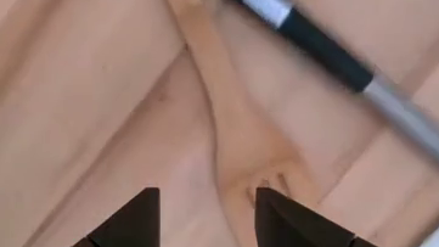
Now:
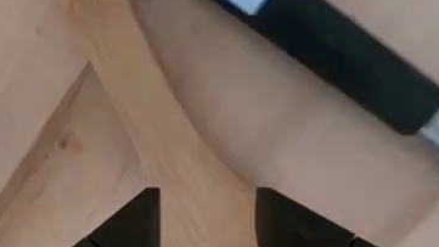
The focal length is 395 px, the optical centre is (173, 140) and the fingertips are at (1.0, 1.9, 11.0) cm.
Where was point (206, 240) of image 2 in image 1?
[248, 156]
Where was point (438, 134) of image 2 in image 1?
[372, 95]
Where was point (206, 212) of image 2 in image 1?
[250, 140]
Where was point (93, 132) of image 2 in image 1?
[180, 92]
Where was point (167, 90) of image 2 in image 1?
[231, 68]
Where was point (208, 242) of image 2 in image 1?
[250, 158]
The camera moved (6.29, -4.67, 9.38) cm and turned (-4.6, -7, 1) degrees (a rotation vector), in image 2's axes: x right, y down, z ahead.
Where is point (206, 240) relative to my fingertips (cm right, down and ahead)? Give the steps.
Same point in image 1: (248, 156)
Lens distortion: small
Corrected for the turn = (248, 156) rotated by (4.6, 7, -1) degrees = (299, 122)
Shift in y = 122 − 240 = -118 px
Pixels from centre = 122 − 140 = -18 px
Depth = (focal length × move down − pixels from centre × move ahead) ÷ shift = (395 × (-4.67) − (-18) × 9.38) ÷ (-118) = (-1844.65 − (-168.84)) ÷ (-118) = -1675.81 ÷ (-118) = 14.2 cm
Right of the camera = (x − centre x) × depth ÷ focal length = (206 − 173) × 14.2 ÷ 395 = 1.2 cm
Down from the camera = (y − centre y) × depth ÷ focal length = (240 − 140) × 14.2 ÷ 395 = 3.6 cm
Offset = (right, down, depth) − fingertips = (1.2, 3.6, 14.2) − (1.0, 1.9, 11.0) = (0.2, 1.7, 3.2) cm
If I closed now, would that point be between the fingertips? no
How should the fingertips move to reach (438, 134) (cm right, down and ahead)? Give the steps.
Same point in image 1: (372, 95)
Lens distortion: small
Corrected for the turn = (372, 95) rotated by (4.6, 7, -1) degrees = (439, 54)
Shift in y = 54 − 134 = -80 px
Pixels from centre = 54 − 140 = -86 px
Depth = (focal length × move down − pixels from centre × move ahead) ÷ shift = (395 × (-4.67) − (-86) × 9.38) ÷ (-80) = (-1844.65 − (-806.68)) ÷ (-80) = -1037.97 ÷ (-80) = 13.0 cm
Right of the camera = (x − centre x) × depth ÷ focal length = (438 − 173) × 13.0 ÷ 395 = 8.7 cm
Down from the camera = (y − centre y) × depth ÷ focal length = (134 − 140) × 13.0 ÷ 395 = -0.2 cm
Offset = (right, down, depth) − fingertips = (8.7, -0.2, 13.0) − (1.0, 1.9, 11.0) = (7.7, -2.1, 2.0) cm
If I closed now, would that point be between the fingertips? no
